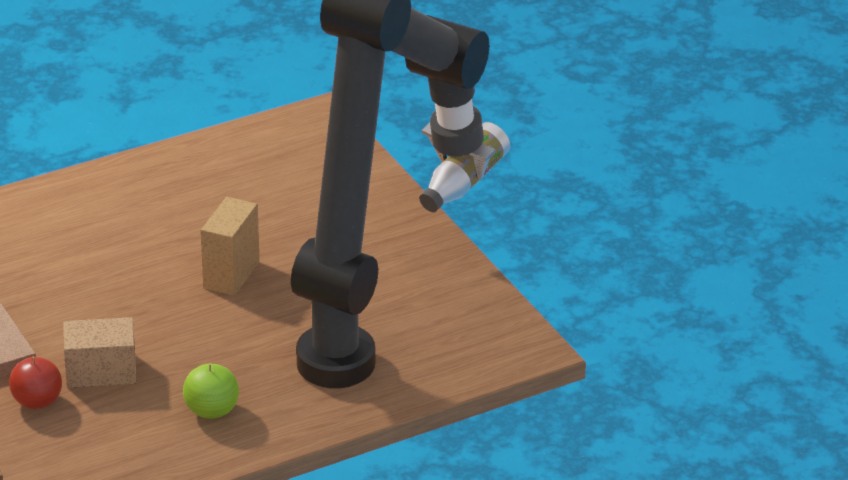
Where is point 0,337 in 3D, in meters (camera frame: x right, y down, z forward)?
(-0.533, 0.123, 3.749)

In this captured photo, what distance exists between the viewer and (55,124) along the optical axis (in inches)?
210.95

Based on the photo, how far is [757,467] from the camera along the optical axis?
4595 mm

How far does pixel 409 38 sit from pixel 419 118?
179.3 centimetres

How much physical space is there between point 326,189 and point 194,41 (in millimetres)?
2045

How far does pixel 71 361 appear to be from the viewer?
367.8 cm

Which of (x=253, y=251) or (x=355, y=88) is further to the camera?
(x=253, y=251)

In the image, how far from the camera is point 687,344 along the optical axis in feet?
15.89

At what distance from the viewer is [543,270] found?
500.7 cm

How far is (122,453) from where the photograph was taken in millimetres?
3600

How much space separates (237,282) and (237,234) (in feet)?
0.24

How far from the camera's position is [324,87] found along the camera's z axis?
17.922ft

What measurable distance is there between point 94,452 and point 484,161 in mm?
651

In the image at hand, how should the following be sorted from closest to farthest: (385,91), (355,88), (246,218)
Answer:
(355,88), (246,218), (385,91)

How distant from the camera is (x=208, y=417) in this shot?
3.63 metres

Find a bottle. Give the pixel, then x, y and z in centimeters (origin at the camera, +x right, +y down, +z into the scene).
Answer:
(462, 171), at (5.0, -8.9, 388.7)

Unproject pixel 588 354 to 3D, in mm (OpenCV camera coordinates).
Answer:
(266, 185, 4822)

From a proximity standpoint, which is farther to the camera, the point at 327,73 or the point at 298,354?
the point at 327,73
